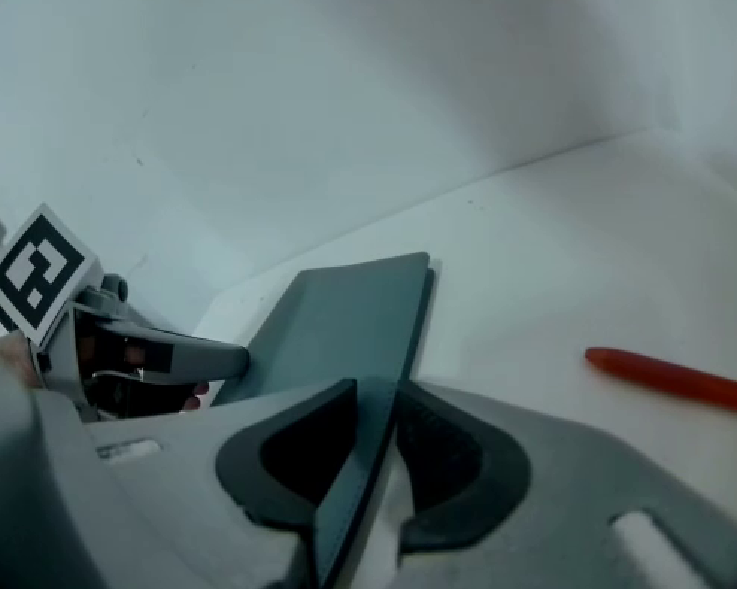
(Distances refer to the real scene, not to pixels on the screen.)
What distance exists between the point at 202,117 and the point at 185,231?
0.188 meters

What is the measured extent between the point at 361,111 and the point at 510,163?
18.5 centimetres

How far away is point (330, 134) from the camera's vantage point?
20.9 centimetres

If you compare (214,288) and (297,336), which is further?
(214,288)

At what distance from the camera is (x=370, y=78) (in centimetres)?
16.6

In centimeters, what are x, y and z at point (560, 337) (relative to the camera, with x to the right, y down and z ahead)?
(9.7, 2.5, 9.4)

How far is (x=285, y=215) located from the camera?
0.920 feet

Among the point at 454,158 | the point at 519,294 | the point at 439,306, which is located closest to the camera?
the point at 519,294

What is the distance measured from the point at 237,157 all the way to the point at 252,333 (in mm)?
212

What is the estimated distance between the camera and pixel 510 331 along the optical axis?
0.111m

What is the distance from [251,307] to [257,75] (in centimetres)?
27.6

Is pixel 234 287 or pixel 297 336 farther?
pixel 234 287

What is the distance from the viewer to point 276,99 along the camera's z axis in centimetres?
18.2

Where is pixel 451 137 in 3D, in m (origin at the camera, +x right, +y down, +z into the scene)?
(0.091, -0.170, 0.202)

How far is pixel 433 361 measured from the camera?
124 millimetres

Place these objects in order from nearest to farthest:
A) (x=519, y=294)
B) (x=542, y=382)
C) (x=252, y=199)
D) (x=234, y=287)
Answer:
(x=542, y=382) < (x=519, y=294) < (x=252, y=199) < (x=234, y=287)

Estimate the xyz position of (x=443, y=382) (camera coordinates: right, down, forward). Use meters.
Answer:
(0.039, 0.047, 0.113)

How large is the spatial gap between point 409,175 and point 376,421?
243 mm

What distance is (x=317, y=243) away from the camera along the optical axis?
1.010ft

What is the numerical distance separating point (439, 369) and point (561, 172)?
236 millimetres

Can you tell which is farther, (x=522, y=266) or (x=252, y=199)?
(x=252, y=199)

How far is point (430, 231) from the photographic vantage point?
0.207 m

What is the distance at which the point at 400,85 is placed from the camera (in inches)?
6.69
